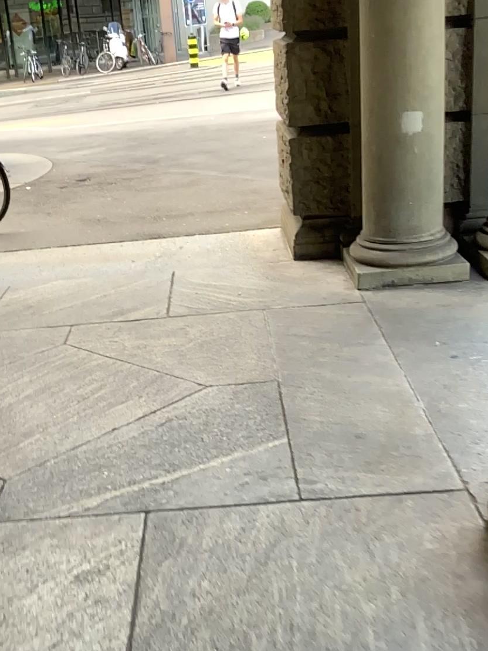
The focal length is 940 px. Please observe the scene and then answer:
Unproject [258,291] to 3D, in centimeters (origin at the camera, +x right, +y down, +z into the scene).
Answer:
(8, -18, 493)

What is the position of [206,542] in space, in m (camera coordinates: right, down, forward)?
(-0.11, 0.63, 2.70)

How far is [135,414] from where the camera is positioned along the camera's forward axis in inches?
141

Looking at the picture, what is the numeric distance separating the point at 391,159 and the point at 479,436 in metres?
2.13

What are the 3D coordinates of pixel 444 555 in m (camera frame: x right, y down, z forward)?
(0.54, 0.63, 2.54)

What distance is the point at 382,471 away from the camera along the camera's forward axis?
302 cm

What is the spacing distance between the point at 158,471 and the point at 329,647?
108cm

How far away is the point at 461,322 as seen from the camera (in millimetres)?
4302

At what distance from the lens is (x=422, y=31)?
15.5ft

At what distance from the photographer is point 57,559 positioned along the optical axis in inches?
104

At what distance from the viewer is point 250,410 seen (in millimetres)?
3546

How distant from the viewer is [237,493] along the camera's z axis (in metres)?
2.96

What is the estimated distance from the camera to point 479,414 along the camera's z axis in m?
3.36

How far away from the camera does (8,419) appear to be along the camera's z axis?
363 centimetres
